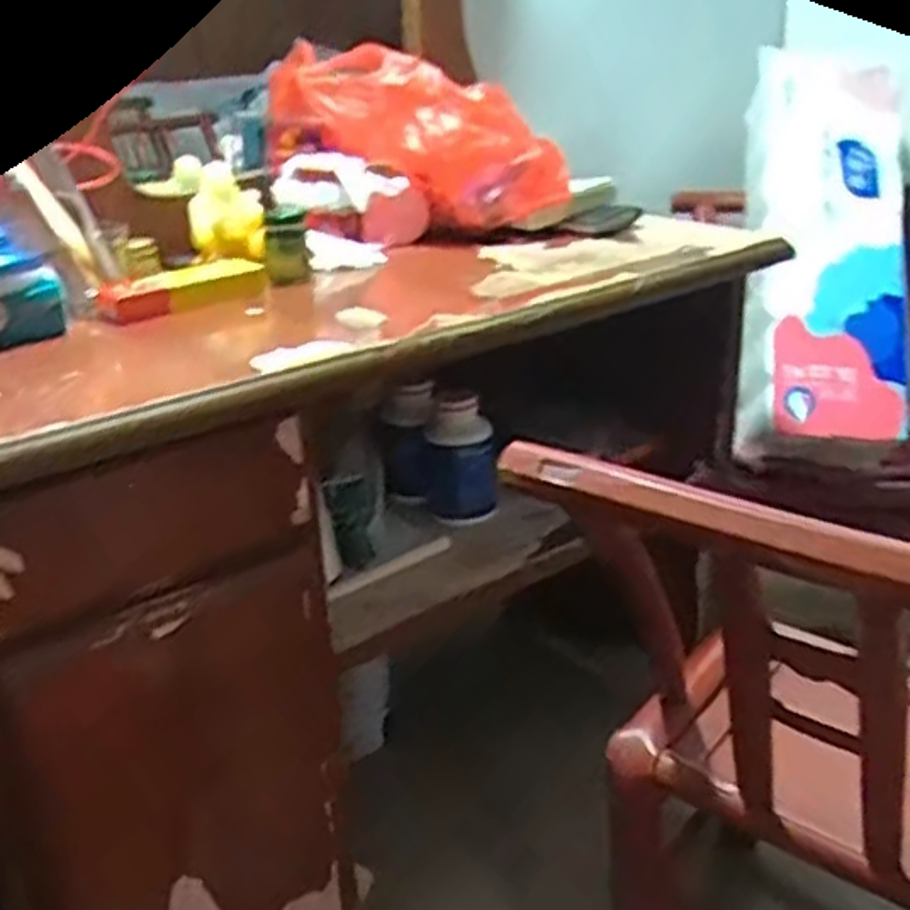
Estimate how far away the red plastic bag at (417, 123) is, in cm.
100.6
